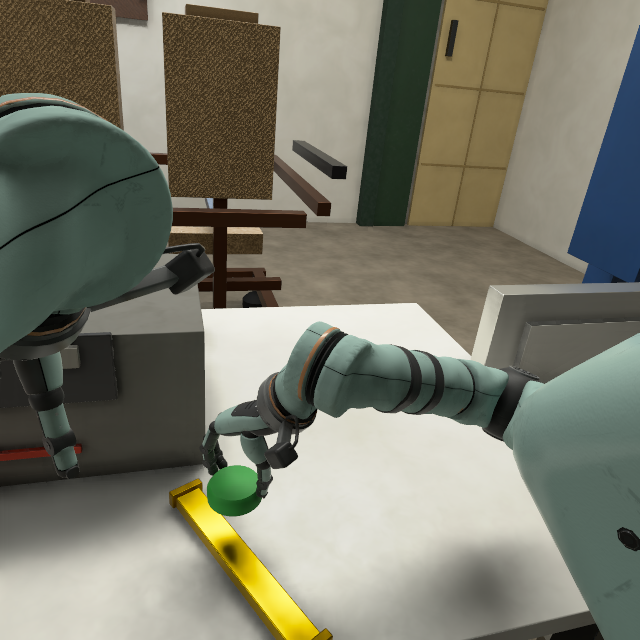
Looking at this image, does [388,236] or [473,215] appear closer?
[388,236]

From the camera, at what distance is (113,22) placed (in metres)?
1.514

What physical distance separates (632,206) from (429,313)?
1651 millimetres

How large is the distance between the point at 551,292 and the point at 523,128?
4585 millimetres

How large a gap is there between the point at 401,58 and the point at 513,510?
4504 millimetres

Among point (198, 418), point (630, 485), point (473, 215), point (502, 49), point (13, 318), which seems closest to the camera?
point (630, 485)

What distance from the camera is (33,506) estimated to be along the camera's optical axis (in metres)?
0.647

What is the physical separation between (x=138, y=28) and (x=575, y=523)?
4662 mm

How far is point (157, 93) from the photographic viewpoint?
13.531ft

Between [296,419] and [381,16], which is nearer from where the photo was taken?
[296,419]

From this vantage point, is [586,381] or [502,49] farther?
[502,49]

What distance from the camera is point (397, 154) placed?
15.696 feet

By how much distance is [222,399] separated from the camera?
89.1 cm

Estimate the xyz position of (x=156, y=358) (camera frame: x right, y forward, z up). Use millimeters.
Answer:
(-208, 647, -49)

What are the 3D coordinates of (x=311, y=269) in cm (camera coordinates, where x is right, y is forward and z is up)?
(-6.3, 376.7, 37.5)

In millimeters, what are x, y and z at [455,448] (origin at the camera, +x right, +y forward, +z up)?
(221, 828, -210)

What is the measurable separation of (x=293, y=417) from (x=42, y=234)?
33.5 cm

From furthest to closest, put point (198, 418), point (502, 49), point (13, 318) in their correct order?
point (502, 49)
point (198, 418)
point (13, 318)

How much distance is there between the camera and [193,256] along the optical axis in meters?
0.285

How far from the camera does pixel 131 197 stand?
0.666 feet

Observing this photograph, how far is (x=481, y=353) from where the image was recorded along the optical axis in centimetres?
104.8

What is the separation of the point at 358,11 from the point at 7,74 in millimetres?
3556

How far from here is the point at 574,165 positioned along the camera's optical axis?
4334mm
